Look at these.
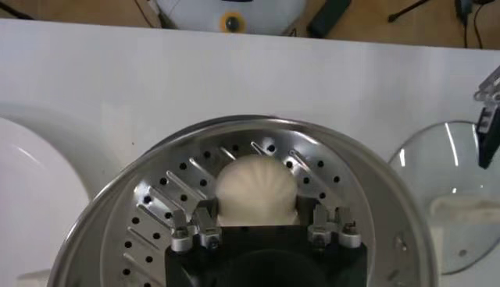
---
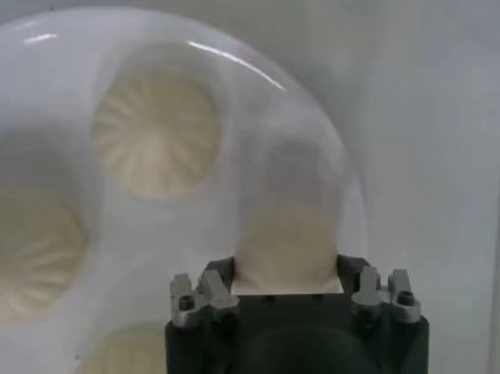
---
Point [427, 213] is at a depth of 291 mm.
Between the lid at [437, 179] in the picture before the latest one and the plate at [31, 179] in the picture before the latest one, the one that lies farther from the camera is the lid.
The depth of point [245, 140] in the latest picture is 247 mm.
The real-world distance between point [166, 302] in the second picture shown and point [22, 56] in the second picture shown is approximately 178 mm.
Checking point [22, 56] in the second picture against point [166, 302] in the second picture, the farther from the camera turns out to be point [166, 302] in the second picture.
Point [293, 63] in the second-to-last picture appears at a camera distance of 393 mm.
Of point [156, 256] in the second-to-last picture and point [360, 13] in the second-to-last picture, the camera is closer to point [156, 256] in the second-to-last picture.
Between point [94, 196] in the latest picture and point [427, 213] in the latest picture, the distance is 271 mm.
